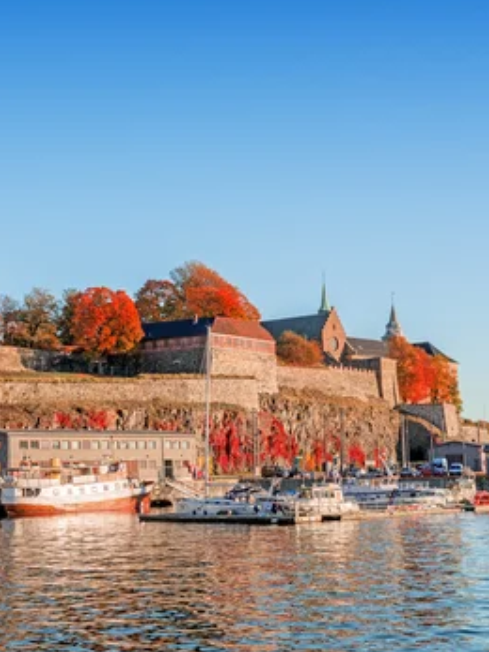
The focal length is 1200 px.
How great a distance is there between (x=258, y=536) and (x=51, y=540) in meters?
12.5

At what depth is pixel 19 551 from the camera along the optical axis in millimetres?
61891

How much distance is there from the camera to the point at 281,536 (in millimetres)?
73728

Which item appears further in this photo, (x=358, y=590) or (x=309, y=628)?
(x=358, y=590)

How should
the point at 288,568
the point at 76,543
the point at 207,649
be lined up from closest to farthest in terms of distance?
the point at 207,649 < the point at 288,568 < the point at 76,543

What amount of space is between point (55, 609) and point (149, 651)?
826cm

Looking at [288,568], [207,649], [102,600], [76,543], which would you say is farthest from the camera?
[76,543]

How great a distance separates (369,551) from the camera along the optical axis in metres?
62.8

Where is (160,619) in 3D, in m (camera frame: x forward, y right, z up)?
(37.99, -2.62, -9.15)

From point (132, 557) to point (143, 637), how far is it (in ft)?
79.2

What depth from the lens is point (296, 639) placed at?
3455 centimetres

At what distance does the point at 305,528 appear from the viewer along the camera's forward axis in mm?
80414

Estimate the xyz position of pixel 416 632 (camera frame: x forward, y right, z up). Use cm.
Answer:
(3606, 503, -898)

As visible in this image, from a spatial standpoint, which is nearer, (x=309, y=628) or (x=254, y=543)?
(x=309, y=628)

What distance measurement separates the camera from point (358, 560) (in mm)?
57659

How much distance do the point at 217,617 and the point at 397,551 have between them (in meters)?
26.2

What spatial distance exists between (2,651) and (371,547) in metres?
35.4

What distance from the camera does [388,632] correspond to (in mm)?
35965

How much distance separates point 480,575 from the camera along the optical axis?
51.3 meters

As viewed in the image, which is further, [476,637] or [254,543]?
[254,543]

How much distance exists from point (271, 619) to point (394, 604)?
18.8 feet

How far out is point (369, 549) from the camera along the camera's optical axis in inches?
2519

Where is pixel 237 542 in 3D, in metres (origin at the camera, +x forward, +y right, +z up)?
(68.83, -0.40, -12.23)
